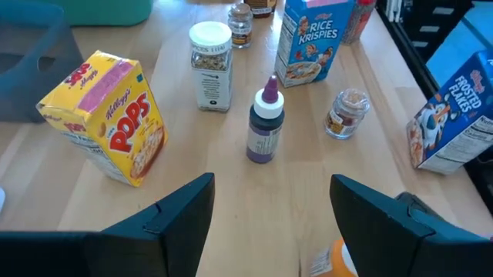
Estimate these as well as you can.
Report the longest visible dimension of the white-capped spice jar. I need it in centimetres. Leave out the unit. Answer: 10.9
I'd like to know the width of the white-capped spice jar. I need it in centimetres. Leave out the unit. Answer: 4.5
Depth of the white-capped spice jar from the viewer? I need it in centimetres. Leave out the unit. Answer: 27.8
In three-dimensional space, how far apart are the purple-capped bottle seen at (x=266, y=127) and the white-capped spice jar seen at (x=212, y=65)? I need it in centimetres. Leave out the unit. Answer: 9.8
